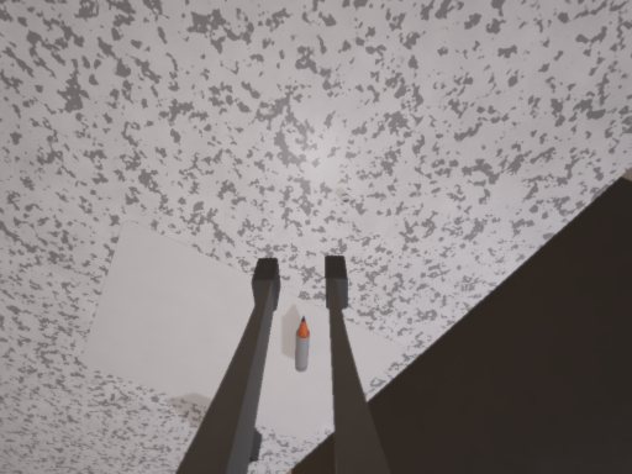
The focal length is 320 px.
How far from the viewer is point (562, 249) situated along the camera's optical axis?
715mm

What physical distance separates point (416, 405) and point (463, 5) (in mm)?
932

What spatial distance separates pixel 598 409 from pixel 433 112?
1.945ft

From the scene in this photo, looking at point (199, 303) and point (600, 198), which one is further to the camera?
point (600, 198)

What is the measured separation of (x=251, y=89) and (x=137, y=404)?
1.787 ft

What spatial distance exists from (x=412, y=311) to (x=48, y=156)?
44.5 centimetres

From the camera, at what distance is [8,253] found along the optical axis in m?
0.385

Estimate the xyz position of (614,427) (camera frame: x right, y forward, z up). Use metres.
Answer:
(0.472, 0.504, -0.302)

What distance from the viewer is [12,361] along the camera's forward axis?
0.490m

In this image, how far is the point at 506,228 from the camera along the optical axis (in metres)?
0.349

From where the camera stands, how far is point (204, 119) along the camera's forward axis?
0.981 ft

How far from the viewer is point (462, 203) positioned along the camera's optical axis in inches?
13.20

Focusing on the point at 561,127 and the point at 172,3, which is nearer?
the point at 172,3

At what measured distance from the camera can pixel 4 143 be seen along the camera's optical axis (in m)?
0.316

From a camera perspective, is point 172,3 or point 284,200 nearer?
point 172,3

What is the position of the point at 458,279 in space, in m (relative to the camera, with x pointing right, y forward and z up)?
(0.173, 0.386, -0.052)

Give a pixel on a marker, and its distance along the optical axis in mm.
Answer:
[301,347], 428 mm

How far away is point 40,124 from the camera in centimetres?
30.6
